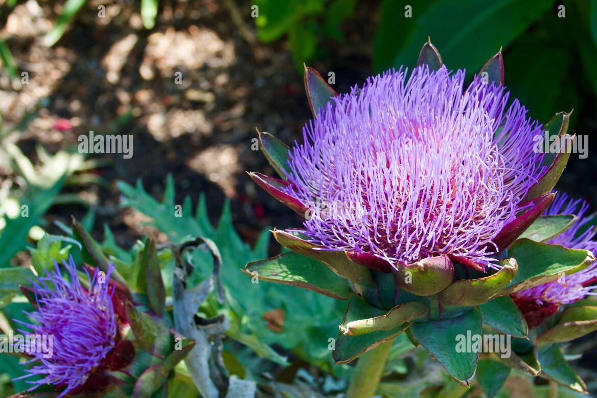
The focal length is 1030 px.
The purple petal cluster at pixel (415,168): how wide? 0.110 m.
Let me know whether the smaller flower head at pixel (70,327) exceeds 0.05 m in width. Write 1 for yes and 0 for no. 1
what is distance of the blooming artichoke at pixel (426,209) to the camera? 0.434 m.
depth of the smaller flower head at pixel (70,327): 0.481 m.
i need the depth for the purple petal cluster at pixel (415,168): 0.437 m.
